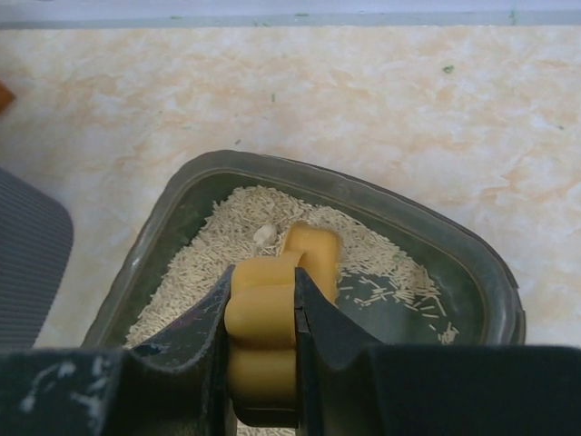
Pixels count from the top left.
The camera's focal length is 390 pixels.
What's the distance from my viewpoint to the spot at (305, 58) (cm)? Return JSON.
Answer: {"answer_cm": 40.4}
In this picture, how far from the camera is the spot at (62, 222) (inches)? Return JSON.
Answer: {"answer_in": 14.7}
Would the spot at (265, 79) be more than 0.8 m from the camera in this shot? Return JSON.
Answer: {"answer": false}
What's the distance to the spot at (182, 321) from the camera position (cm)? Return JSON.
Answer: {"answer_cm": 9.7}
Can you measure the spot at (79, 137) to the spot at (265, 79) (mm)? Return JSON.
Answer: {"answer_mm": 211}
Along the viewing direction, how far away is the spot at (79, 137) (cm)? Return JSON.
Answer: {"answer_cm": 41.9}
